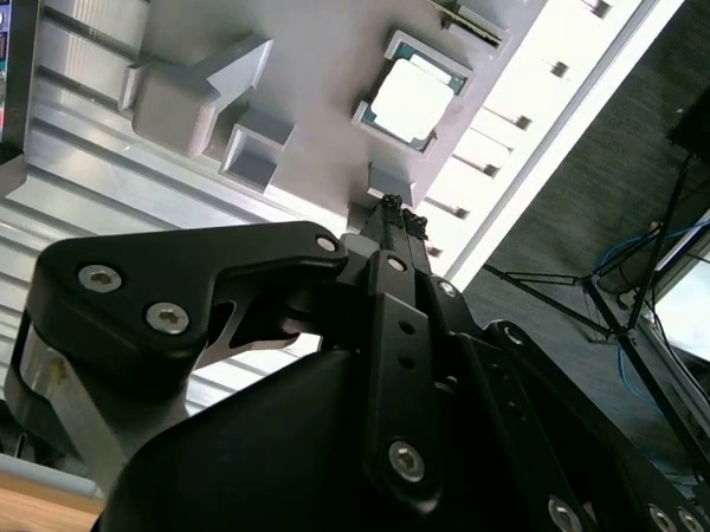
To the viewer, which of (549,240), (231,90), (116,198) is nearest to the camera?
(231,90)

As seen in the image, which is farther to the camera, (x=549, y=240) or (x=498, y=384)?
(x=549, y=240)

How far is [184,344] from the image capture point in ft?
0.232

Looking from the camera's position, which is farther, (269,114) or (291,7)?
(269,114)

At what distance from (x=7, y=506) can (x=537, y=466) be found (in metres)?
1.063

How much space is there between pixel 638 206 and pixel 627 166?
0.130 meters

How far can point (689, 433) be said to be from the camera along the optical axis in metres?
0.840

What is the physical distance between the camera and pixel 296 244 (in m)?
0.108

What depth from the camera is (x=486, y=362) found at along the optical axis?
0.093m

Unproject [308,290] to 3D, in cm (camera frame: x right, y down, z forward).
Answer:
(-1.1, 0.6, 10.8)

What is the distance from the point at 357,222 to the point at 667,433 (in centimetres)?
192.7

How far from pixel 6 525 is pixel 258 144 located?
95.9 centimetres

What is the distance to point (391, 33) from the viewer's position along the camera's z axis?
0.963 feet

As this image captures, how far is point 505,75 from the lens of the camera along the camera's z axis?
1.014 ft

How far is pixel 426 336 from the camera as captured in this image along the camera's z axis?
0.095 m

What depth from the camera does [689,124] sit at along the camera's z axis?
1110 mm

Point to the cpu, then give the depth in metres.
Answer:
[412,99], 0.300 metres

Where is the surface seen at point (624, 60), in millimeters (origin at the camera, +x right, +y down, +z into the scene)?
(176, -134, 301)

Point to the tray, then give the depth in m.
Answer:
(312, 53), 0.302 m
